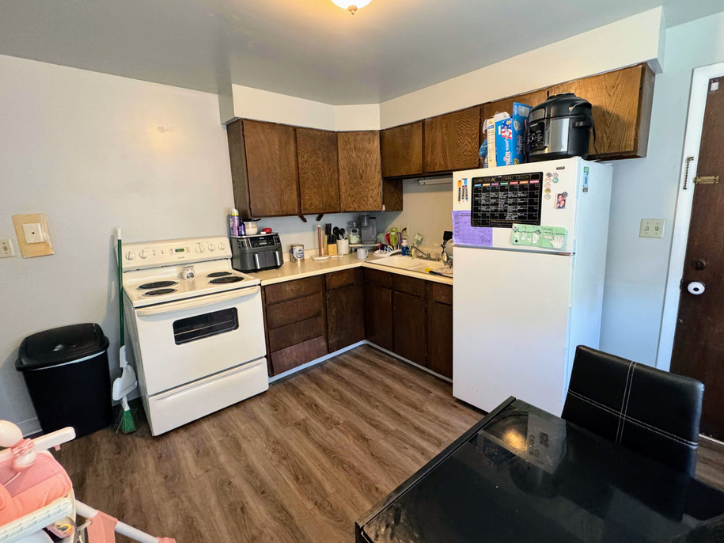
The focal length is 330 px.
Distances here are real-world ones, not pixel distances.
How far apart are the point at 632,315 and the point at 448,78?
2.08m

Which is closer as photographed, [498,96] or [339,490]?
[339,490]

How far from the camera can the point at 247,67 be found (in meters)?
2.17

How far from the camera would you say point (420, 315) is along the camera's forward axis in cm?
259

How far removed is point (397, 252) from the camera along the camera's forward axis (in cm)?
329

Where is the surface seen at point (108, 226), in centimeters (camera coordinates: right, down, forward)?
(-177, -32, 239)

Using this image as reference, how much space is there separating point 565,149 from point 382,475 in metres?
1.95

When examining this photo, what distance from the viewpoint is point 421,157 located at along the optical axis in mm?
2696

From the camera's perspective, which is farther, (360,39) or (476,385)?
(476,385)

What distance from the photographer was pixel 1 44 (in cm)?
184

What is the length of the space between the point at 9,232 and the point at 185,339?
48.0 inches

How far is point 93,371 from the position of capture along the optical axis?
7.07ft

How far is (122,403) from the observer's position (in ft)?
7.40

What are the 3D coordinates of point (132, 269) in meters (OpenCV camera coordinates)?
(-1.63, -0.02, 2.45)

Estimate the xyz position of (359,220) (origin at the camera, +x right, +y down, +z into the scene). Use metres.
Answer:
(-0.01, -0.57, 3.58)

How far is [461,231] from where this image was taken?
2040mm

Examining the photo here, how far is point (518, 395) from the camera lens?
197 centimetres

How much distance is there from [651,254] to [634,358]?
0.70 meters

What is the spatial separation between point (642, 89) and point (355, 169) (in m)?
2.13

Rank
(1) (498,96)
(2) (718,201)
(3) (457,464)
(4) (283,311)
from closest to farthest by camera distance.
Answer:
(3) (457,464) → (2) (718,201) → (1) (498,96) → (4) (283,311)

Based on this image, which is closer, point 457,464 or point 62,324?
point 457,464

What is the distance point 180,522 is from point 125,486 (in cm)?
45

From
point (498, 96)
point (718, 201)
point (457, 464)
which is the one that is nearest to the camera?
point (457, 464)
